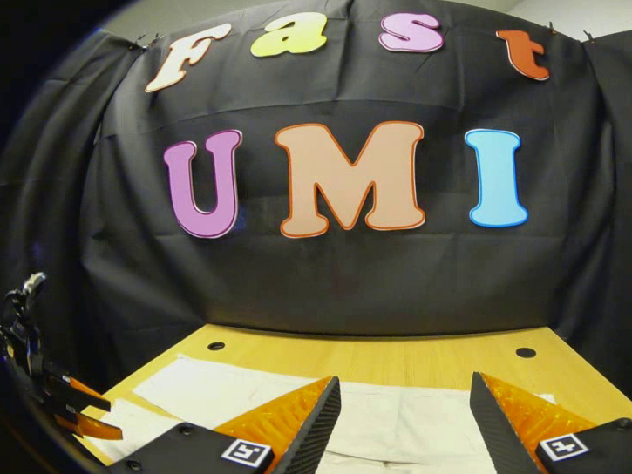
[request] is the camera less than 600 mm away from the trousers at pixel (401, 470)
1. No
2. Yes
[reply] 2
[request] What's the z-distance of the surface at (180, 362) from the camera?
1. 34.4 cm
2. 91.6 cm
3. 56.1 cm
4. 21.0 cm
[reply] 3
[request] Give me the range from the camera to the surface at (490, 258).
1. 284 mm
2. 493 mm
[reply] 2
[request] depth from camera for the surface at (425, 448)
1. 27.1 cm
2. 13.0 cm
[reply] 1
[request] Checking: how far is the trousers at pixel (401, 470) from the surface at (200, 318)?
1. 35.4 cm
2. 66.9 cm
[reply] 2
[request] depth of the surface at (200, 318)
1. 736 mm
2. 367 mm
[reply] 1
